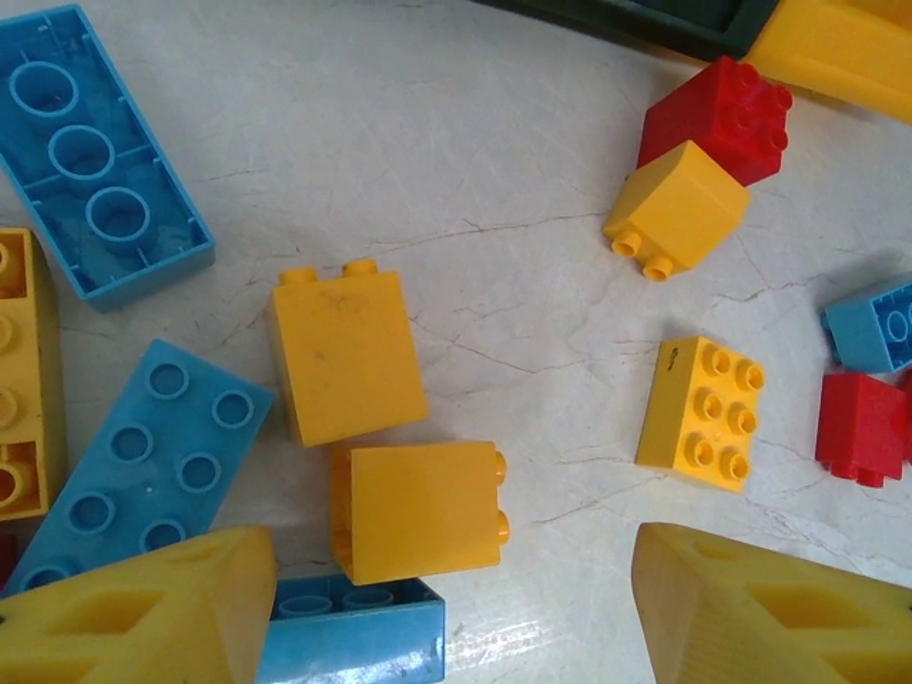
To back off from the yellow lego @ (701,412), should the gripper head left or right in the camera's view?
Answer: Left
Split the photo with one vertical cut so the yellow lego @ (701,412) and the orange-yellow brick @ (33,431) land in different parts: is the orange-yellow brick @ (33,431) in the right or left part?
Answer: Left
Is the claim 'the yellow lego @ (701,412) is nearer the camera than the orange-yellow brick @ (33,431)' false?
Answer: Yes
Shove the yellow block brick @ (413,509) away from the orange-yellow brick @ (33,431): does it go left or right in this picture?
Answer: Right
